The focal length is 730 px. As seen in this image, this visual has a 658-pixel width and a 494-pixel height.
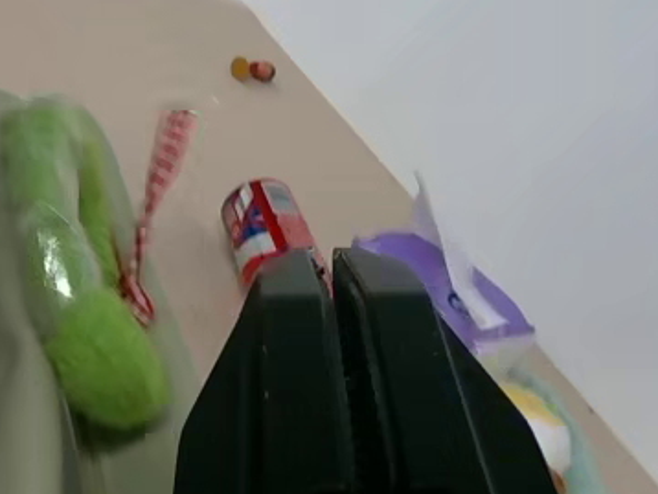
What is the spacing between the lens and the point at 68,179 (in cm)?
17.2

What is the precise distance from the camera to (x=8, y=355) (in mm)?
143

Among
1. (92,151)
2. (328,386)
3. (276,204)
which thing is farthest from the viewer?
(276,204)

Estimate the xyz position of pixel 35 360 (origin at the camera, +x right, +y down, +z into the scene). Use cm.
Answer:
(-5.9, 2.3, 14.4)

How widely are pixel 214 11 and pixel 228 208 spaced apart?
0.462 m

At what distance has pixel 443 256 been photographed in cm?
53.2

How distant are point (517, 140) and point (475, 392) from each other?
2.300 ft

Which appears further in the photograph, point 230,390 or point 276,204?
point 276,204

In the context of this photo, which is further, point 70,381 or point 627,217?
point 627,217

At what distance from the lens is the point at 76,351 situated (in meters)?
0.145

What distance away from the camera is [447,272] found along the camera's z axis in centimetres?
52.7

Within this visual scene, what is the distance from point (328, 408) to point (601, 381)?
0.678 m

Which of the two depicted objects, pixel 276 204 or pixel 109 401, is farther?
pixel 276 204

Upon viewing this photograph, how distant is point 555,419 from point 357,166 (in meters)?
0.382

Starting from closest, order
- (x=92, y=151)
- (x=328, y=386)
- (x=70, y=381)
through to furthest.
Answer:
(x=328, y=386) → (x=70, y=381) → (x=92, y=151)

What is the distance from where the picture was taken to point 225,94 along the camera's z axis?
72.4cm

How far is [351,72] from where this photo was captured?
0.865 meters

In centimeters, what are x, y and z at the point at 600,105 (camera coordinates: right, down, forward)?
(24.9, -13.2, 69.3)

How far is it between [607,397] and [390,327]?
0.669 metres

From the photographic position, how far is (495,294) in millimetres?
541

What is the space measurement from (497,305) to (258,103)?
0.354 meters

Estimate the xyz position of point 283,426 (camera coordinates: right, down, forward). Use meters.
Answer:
(-0.004, 0.015, 0.064)

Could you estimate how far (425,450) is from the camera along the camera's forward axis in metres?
0.064
